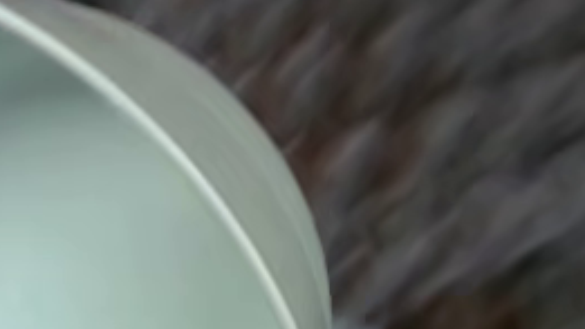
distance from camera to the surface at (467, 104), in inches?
14.8 in.
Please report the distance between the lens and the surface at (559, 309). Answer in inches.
The depth is 13.5 in.
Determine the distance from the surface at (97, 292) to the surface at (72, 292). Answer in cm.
roughly 0.5 cm
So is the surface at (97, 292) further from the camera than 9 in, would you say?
no
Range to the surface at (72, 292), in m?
Depth: 0.147 m.
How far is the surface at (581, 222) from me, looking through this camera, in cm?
35.9 cm, roughly.
